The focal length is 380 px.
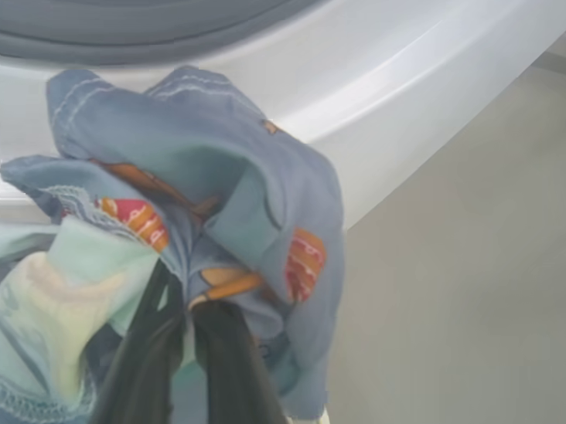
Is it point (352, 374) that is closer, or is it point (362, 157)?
point (362, 157)

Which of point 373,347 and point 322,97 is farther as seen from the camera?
point 373,347

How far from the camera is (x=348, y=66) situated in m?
0.23

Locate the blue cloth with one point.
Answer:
(199, 177)

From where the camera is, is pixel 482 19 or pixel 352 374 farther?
pixel 352 374

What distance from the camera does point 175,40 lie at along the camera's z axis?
171 millimetres

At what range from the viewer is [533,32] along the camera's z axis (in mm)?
266

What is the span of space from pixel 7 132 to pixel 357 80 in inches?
7.83

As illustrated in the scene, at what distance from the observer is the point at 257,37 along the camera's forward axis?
0.611 ft

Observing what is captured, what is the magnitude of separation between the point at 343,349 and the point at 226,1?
0.44m

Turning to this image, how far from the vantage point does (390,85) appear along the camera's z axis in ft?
0.79

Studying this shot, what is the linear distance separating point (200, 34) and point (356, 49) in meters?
0.09

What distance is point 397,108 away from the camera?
0.26 m

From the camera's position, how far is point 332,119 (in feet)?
0.81

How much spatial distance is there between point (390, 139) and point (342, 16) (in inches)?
4.49

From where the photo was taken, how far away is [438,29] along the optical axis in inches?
8.94

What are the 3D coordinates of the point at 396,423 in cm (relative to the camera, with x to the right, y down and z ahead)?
(12.7, 24.2, 47.8)

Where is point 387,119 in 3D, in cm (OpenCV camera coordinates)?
(6.8, -6.1, 26.6)
